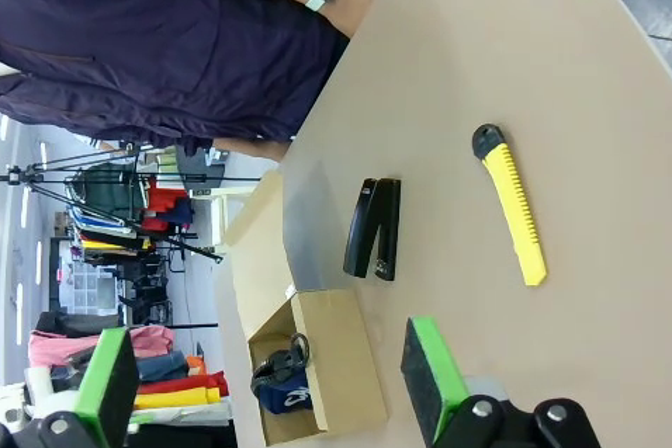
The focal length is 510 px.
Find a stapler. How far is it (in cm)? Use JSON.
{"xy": [376, 229], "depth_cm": 55.8}
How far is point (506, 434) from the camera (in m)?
0.097
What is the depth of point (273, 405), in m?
0.731
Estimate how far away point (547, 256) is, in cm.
36.4
